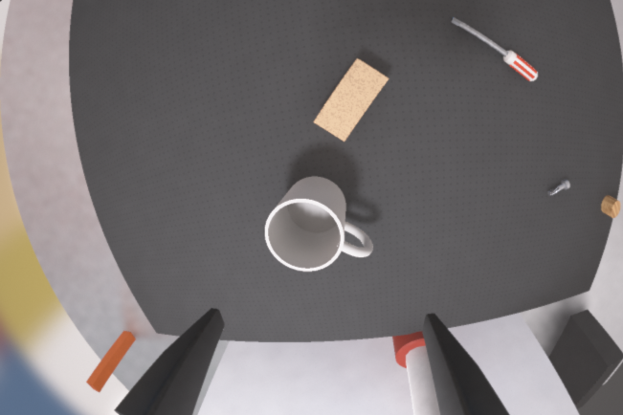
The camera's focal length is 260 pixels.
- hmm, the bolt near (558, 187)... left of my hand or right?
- Hmm, right.
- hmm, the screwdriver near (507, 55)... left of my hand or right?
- Hmm, right.
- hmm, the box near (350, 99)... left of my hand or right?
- Hmm, right.
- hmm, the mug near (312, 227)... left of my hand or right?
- Hmm, left.
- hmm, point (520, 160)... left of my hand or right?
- Hmm, right.
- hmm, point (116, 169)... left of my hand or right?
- Hmm, left.
